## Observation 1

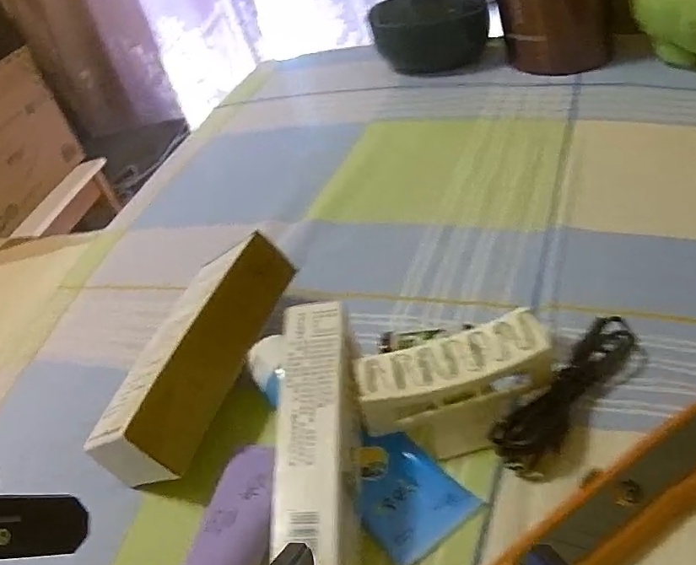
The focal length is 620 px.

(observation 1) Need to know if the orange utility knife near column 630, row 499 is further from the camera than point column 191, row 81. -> no
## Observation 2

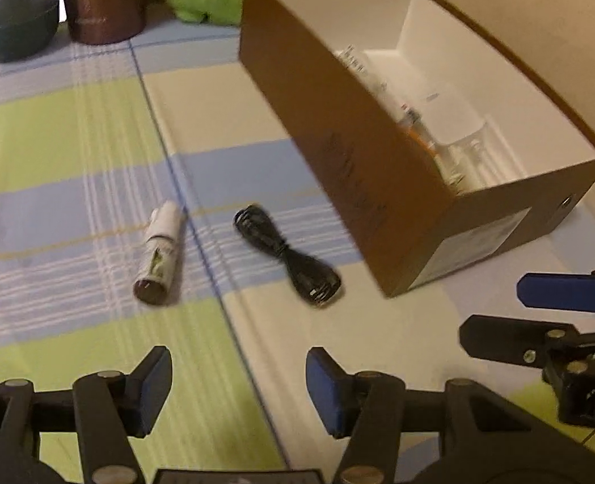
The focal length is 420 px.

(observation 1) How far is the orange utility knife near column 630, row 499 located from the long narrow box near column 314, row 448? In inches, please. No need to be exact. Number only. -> 5
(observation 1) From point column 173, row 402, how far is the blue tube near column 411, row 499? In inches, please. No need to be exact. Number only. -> 5
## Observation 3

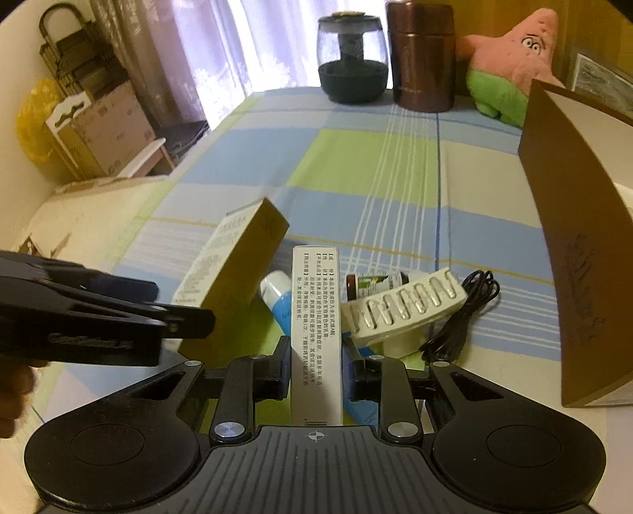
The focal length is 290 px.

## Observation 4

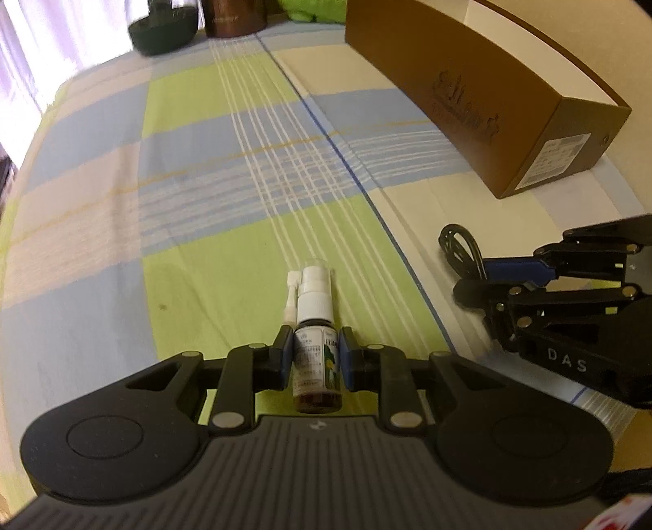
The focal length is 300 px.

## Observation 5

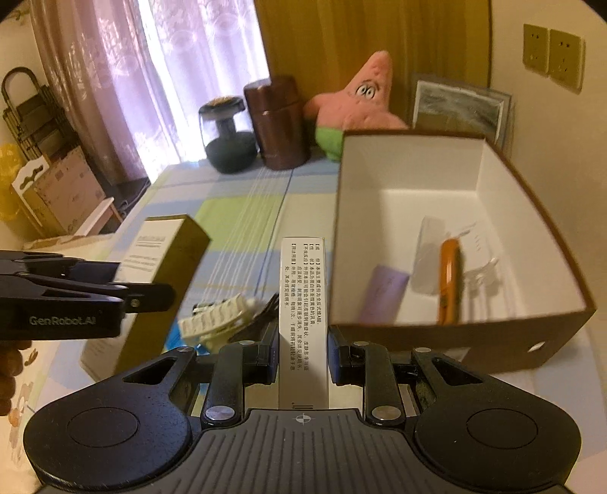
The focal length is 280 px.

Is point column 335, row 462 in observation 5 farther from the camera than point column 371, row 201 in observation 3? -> no
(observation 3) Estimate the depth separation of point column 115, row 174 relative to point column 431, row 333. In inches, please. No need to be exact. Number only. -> 39
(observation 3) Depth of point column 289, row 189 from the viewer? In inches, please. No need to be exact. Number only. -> 13
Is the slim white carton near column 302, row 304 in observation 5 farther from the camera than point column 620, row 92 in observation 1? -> no
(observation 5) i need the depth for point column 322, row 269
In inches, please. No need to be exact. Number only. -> 6
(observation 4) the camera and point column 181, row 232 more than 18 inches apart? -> no
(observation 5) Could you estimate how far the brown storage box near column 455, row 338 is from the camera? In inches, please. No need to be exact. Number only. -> 7
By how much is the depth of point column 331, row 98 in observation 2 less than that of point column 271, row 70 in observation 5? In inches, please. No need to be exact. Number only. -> 8
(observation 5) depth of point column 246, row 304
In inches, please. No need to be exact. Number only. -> 13
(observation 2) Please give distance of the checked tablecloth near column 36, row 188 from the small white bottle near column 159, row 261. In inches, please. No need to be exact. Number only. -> 6
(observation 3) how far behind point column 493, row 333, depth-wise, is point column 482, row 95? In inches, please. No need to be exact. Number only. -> 6
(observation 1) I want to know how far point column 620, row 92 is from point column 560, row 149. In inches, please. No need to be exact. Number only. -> 4
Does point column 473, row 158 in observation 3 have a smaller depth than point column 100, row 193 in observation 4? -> no
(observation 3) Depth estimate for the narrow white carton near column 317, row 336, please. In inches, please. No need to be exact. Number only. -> 5
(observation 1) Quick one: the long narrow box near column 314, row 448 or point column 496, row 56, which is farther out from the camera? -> point column 496, row 56
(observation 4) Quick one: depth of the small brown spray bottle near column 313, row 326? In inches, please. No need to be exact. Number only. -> 6
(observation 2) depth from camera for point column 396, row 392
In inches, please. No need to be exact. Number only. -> 4
